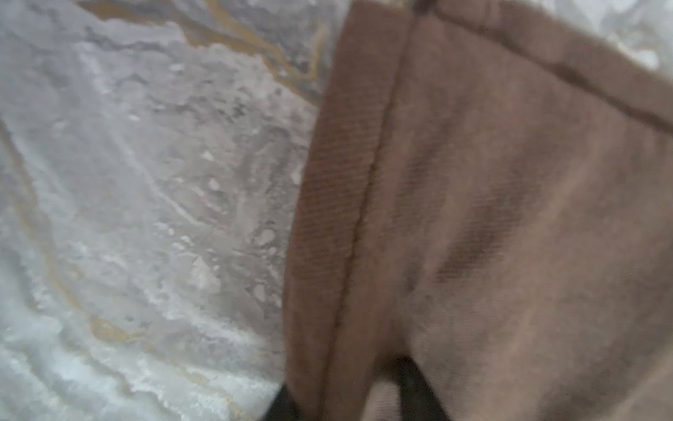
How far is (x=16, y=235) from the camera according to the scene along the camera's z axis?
0.079 m

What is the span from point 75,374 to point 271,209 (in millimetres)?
80

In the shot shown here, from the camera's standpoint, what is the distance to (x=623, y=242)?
0.079 metres

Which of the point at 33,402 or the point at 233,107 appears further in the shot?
the point at 33,402

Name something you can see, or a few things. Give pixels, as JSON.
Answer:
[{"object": "stitched hem", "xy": [341, 196]}]

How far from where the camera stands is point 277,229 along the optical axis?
0.081 meters

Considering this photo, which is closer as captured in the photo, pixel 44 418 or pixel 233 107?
pixel 233 107

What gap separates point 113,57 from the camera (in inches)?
2.64

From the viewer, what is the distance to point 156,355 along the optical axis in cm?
9.2

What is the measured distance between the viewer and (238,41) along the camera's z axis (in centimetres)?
6.7

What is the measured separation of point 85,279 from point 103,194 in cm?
2.5

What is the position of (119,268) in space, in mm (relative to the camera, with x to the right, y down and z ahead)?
(-60, 15, 83)

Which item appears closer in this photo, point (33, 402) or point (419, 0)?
point (419, 0)

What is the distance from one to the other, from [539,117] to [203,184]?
89mm

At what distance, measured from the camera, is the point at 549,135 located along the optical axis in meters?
0.072

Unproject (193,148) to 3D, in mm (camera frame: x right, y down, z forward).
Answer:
(-35, -14, 74)

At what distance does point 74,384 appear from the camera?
0.094 meters
